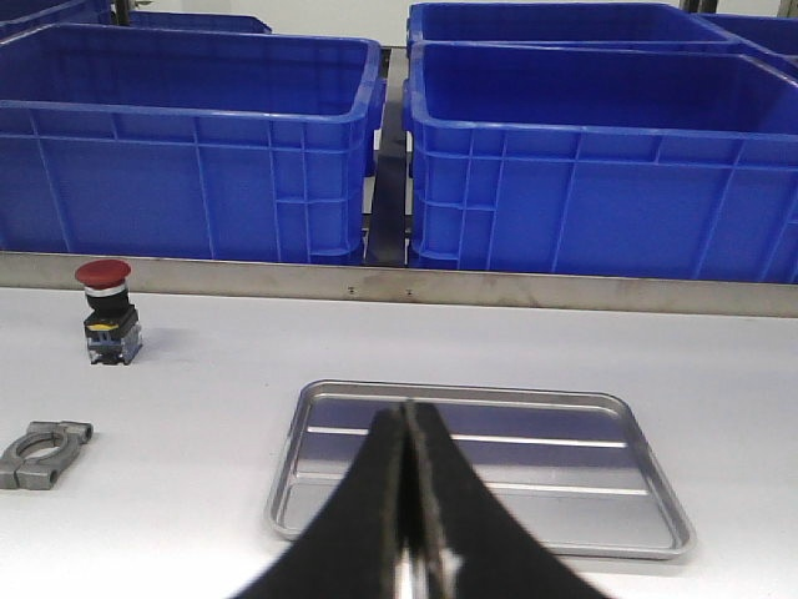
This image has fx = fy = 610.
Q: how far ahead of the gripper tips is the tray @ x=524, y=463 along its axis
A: Around 232 millimeters.
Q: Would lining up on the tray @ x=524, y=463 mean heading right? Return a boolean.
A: True
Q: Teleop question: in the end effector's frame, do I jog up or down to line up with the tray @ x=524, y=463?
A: Down.
